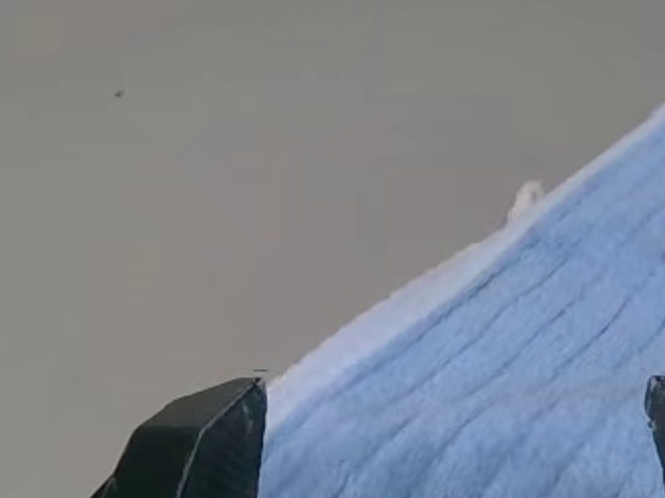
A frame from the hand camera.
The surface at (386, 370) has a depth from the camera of 0.163 meters.
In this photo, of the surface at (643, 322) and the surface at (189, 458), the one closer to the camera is the surface at (189, 458).
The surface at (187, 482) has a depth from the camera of 0.070 meters.
